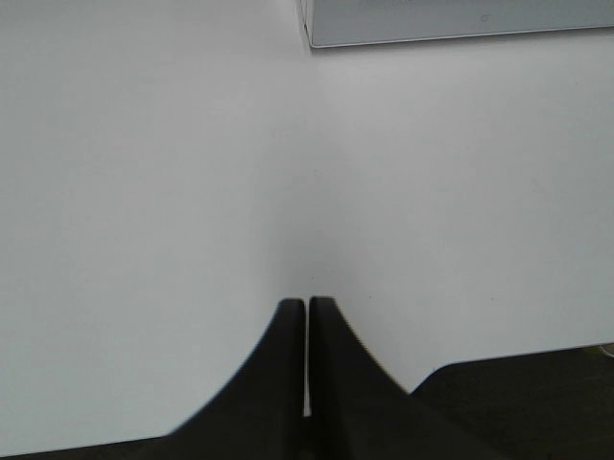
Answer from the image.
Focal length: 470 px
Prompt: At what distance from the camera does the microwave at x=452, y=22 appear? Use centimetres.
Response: approximately 41.8 centimeters

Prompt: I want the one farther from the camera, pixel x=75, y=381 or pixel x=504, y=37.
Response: pixel x=504, y=37

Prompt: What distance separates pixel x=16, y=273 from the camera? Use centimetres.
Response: approximately 36.3 centimeters

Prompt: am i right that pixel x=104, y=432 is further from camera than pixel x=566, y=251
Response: nope

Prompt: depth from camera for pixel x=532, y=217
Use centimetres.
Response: approximately 38.6 centimeters

